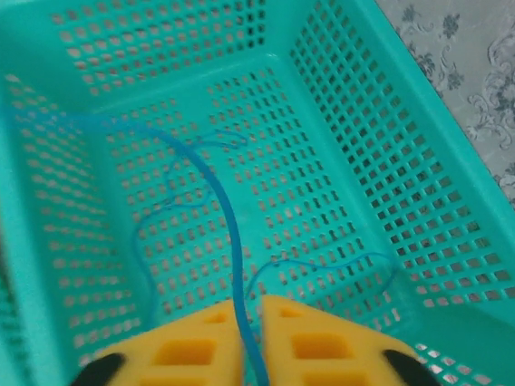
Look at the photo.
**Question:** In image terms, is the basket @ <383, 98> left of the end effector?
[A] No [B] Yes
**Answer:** [A]

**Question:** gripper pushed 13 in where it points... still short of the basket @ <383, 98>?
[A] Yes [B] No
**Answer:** [B]

